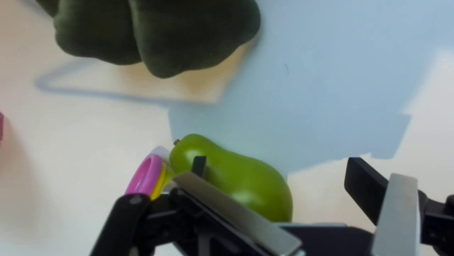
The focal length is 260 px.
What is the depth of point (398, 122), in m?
0.168
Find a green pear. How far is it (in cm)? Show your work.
Pixel: (253, 177)
Endpoints: (171, 150), (292, 202)
Size in the image = sqrt((292 - 171)^2 + (202 - 150)^2) = 132 px
Physical size: about 9.5 cm
Depth = focal length * physical size / size in the image = 260 * 9.5 / 132 = 18.7 cm
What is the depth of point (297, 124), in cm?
18.0
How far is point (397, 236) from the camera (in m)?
0.079
